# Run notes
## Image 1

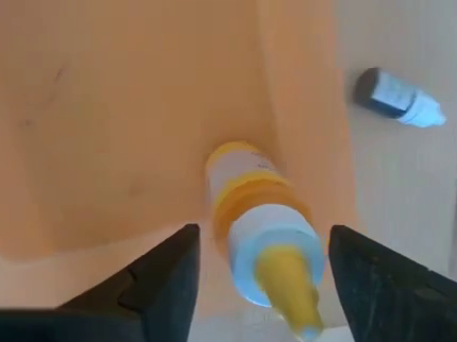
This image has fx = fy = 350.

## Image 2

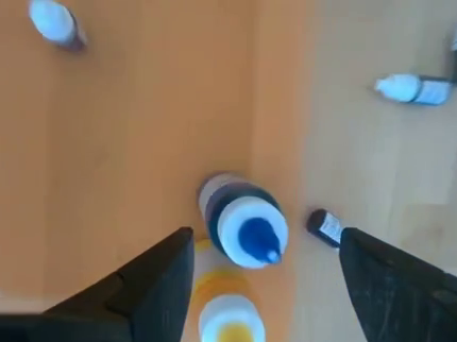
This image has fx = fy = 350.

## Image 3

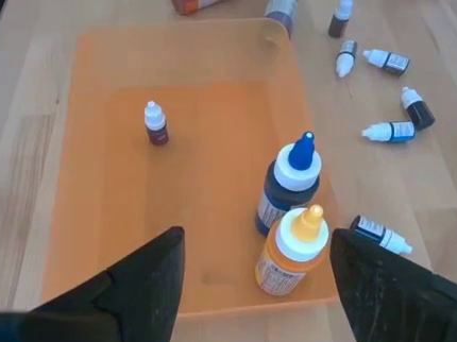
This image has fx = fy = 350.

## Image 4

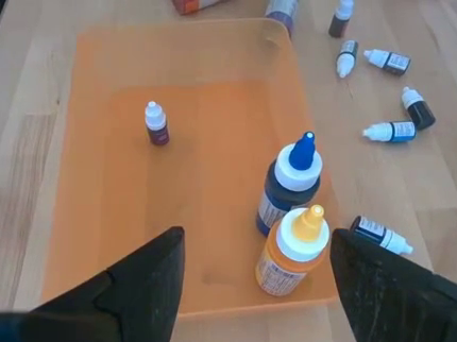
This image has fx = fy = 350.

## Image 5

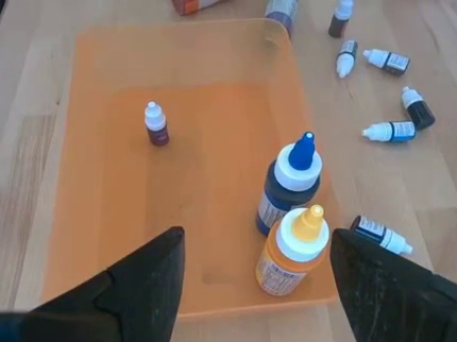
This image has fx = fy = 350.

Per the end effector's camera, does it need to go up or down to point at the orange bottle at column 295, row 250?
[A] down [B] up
A
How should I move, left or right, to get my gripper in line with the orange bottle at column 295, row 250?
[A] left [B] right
B
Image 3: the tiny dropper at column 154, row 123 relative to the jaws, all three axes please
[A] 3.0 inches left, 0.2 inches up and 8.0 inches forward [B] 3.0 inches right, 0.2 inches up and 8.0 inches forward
A
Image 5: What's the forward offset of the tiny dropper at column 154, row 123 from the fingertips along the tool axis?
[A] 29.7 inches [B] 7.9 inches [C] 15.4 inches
B
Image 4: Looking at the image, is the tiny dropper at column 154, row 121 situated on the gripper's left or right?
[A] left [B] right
A
